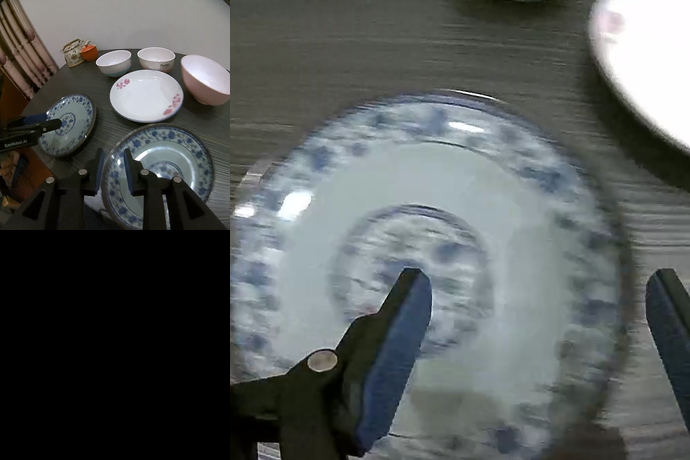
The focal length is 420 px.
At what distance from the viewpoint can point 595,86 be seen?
0.790ft

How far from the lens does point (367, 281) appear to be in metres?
0.185

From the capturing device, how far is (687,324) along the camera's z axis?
0.082 metres

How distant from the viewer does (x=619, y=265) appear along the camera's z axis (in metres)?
0.187

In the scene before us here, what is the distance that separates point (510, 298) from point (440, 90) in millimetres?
125

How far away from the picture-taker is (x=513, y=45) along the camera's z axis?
25.5 cm

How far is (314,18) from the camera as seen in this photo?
0.271 metres

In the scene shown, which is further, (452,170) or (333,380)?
(452,170)

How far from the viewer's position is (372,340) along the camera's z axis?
0.289 ft

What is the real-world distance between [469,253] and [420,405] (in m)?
0.072

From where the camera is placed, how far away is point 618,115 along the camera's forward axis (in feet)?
0.761

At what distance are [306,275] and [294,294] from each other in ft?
0.035

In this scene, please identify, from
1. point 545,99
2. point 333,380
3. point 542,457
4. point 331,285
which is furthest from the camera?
point 545,99

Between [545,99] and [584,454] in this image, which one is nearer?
[584,454]

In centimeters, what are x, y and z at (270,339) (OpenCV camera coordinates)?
(-8.7, 5.1, 17.6)

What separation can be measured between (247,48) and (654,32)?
0.292m

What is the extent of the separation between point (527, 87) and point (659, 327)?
7.16 inches

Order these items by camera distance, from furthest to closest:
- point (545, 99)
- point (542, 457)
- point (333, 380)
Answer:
1. point (545, 99)
2. point (542, 457)
3. point (333, 380)

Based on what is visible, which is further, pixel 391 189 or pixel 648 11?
pixel 648 11

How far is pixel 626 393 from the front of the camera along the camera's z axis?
17.2cm

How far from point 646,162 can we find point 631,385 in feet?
0.401

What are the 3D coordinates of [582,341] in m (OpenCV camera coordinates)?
(0.051, 0.050, 0.177)

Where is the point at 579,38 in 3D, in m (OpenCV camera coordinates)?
(0.078, -0.128, 0.258)
